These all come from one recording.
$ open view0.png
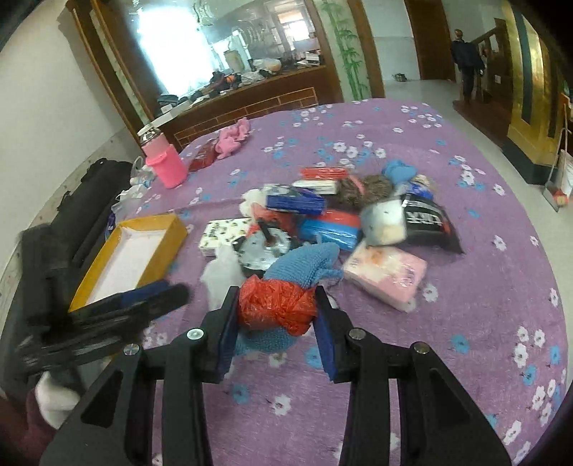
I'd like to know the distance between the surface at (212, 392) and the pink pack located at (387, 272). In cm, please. approx. 20.7 centimetres
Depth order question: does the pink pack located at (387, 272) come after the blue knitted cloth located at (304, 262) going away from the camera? yes
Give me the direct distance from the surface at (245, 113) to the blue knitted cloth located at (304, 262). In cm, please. approx. 117.3 centimetres
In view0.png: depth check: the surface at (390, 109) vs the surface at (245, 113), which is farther the surface at (245, 113)
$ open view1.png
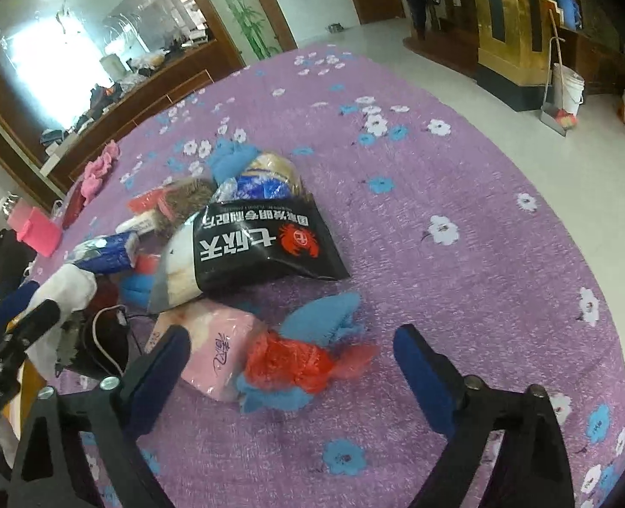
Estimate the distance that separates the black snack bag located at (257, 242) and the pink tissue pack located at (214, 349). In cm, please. approx. 6.5 centimetres
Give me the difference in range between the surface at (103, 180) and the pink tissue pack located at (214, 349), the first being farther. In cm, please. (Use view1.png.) approx. 27.1 centimetres
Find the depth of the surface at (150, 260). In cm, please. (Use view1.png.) approx. 19.9 centimetres
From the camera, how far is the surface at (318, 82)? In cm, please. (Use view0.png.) approx. 90.2 centimetres
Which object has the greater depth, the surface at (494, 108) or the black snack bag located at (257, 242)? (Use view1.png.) the surface at (494, 108)
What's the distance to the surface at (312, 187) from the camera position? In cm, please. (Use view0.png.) approx. 29.2 centimetres
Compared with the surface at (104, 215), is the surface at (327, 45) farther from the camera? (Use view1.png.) yes
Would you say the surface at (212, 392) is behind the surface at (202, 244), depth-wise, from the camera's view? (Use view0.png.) no
